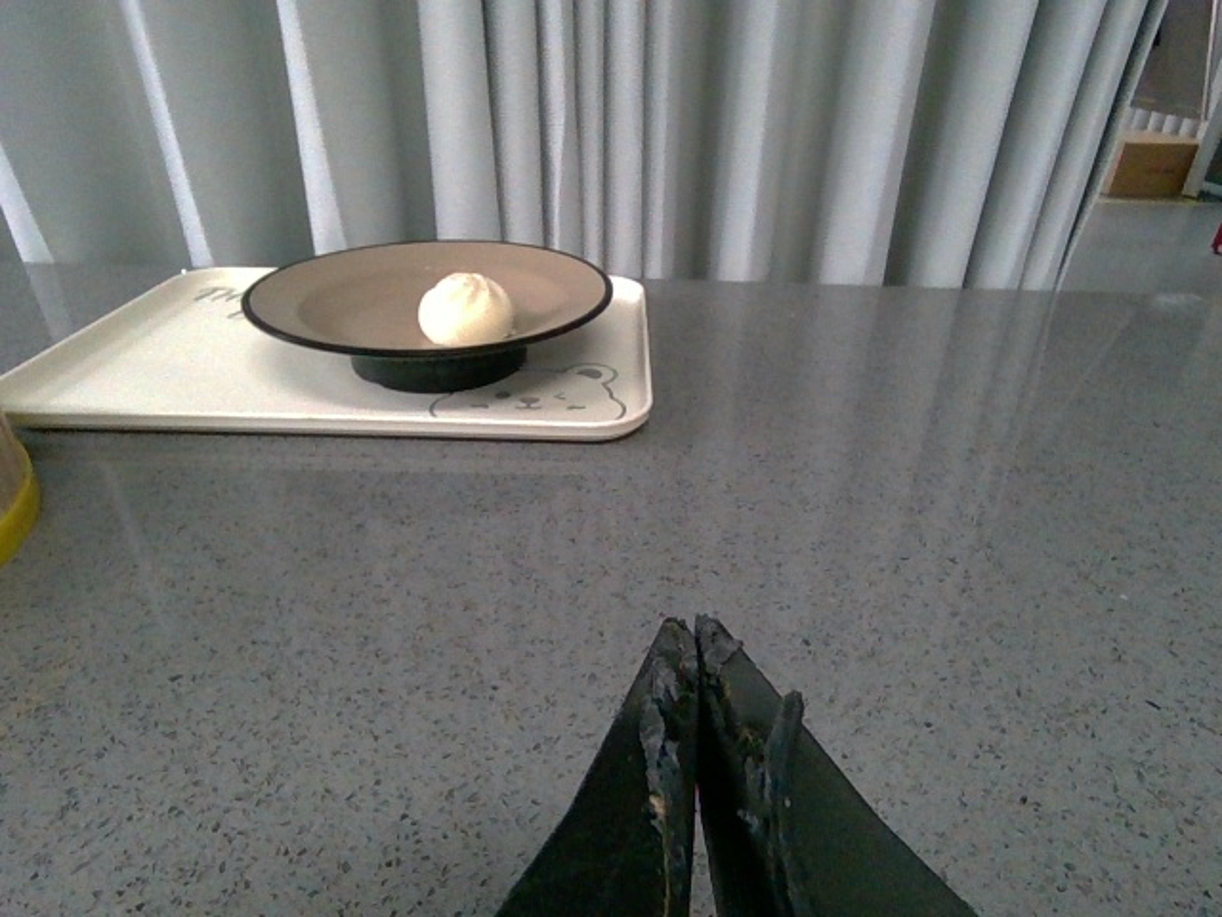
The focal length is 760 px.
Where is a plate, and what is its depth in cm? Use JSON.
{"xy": [350, 300], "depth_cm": 51.4}
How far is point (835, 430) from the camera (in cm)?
43.7
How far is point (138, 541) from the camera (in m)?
0.333
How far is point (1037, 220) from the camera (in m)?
0.664
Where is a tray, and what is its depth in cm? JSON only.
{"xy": [176, 362], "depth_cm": 50.2}
